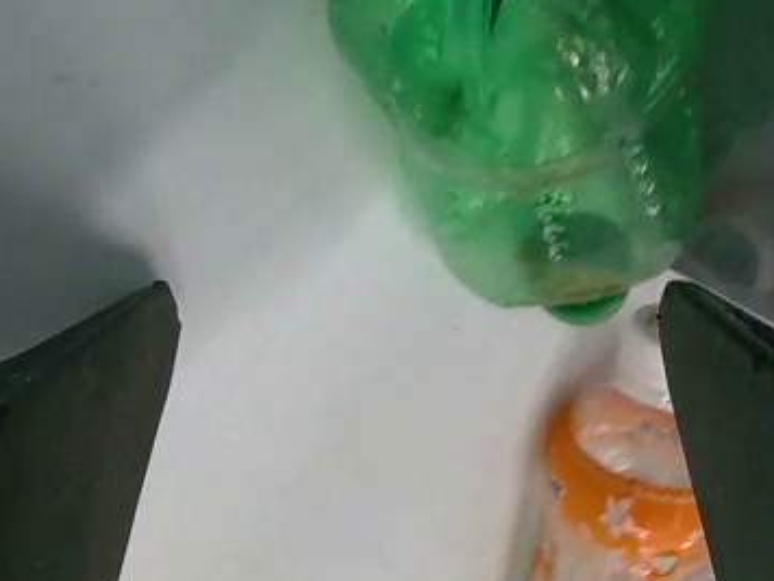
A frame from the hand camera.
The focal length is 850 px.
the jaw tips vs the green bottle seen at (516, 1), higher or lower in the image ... Lower.
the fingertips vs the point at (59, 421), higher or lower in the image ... Higher.
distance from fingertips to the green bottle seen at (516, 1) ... 5.7 cm.
